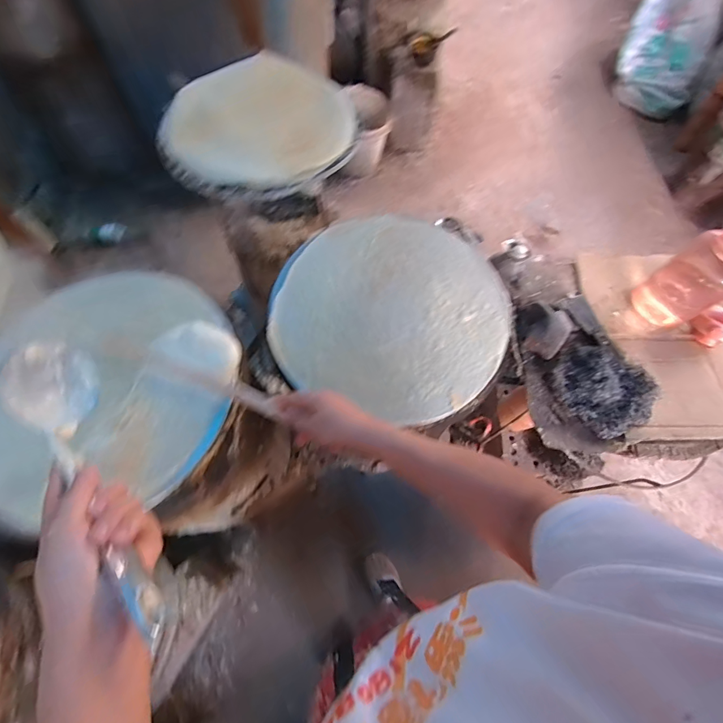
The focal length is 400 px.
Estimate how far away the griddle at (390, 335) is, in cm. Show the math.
Edge pixels: (266, 323), (511, 323)
Physical span ≈ 38.9 cm
Apparent span = 511 - 266 = 245 px
Depth = focal length × physical span / apparent span = 400 × 38.9 / 245 = 63.5 cm
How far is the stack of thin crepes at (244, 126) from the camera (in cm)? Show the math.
Edge pixels: (157, 129), (358, 129)
Physical span ≈ 41.0 cm
Apparent span = 358 - 157 = 201 px
Depth = focal length × physical span / apparent span = 400 × 41.0 / 201 = 81.6 cm
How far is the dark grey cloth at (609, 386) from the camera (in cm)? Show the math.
Edge pixels: (557, 357), (647, 422)
Physical span ≈ 19.2 cm
Apparent span = √((647 - 557)² + (422 - 357)²) = 111 px
Depth = focal length × physical span / apparent span = 400 × 19.2 / 111 = 69.2 cm
